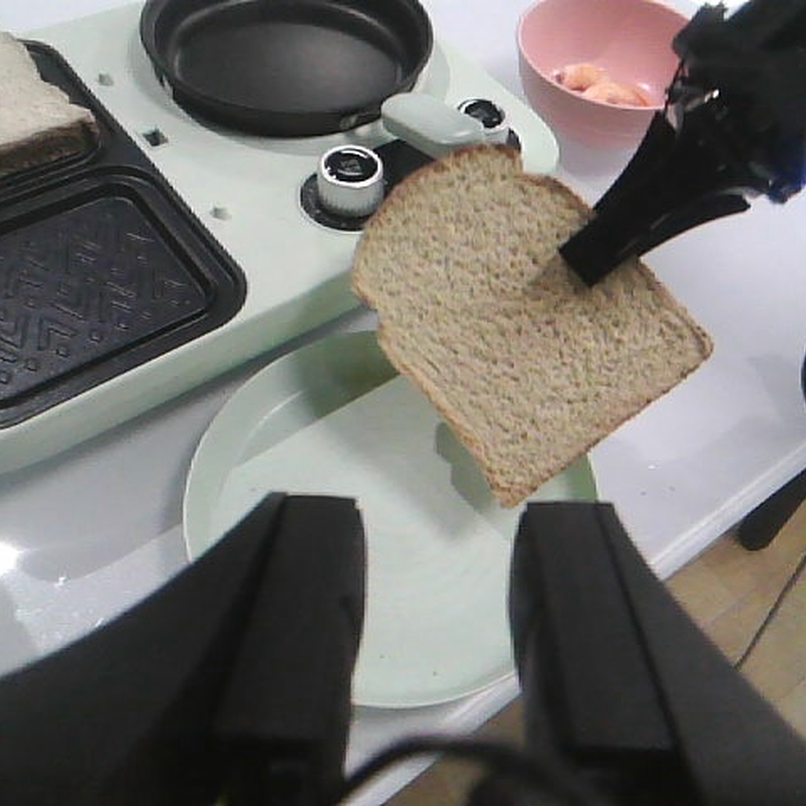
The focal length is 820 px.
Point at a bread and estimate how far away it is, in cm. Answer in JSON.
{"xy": [534, 361], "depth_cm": 33.5}
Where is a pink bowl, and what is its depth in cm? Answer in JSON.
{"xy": [623, 37], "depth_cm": 58.8}
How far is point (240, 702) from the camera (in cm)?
7.6
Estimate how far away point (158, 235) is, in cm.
40.3
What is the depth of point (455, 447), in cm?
40.3
